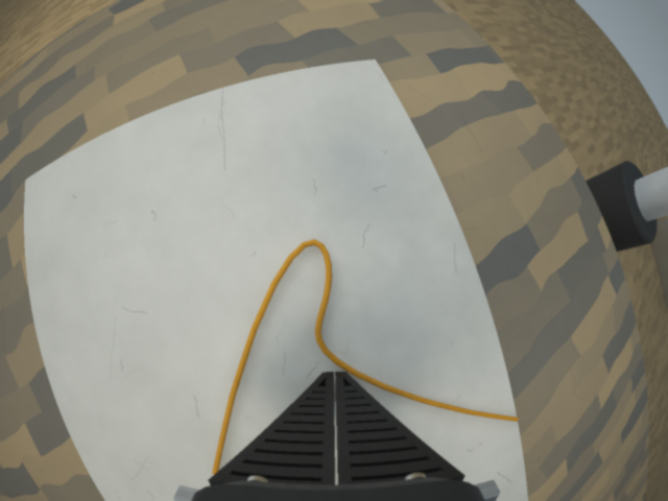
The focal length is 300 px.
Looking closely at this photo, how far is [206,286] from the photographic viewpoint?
0.427ft

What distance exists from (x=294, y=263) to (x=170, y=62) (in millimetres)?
164

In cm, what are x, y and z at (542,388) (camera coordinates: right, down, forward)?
(14.0, 9.3, 14.9)

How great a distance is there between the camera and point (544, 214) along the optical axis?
173 mm

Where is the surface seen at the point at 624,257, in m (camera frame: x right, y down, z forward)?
(1.489, 0.035, 0.992)

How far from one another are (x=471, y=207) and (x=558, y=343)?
0.385 ft

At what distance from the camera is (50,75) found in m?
0.136

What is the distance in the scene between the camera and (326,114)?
15.7 cm

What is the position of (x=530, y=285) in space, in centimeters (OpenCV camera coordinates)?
(12.6, 2.2, 16.0)

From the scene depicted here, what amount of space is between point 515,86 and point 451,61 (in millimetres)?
66

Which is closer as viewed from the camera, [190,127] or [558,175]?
[190,127]

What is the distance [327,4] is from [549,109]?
146.7 cm

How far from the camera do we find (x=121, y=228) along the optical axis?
0.128 m

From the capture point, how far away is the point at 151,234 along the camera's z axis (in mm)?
130

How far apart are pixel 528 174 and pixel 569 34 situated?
2762 millimetres

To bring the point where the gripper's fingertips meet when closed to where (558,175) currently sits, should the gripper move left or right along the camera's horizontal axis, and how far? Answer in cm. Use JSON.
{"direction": "right", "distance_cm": 18.0}

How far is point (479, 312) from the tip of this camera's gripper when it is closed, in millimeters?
87

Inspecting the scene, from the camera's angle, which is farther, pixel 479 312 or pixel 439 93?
pixel 439 93

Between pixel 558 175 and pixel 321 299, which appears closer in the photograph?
pixel 321 299

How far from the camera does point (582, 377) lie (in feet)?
0.511

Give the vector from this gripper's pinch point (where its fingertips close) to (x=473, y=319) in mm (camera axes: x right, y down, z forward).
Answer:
(76, -21, 19)

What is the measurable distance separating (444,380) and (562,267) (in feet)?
0.402

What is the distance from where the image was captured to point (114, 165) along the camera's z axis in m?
0.132

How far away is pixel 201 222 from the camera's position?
0.135m
